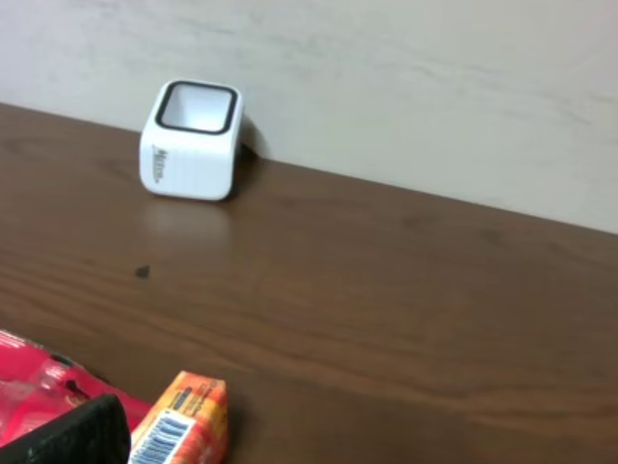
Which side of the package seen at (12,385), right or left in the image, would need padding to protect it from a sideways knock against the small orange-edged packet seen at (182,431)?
right
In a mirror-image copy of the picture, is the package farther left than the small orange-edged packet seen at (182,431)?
no
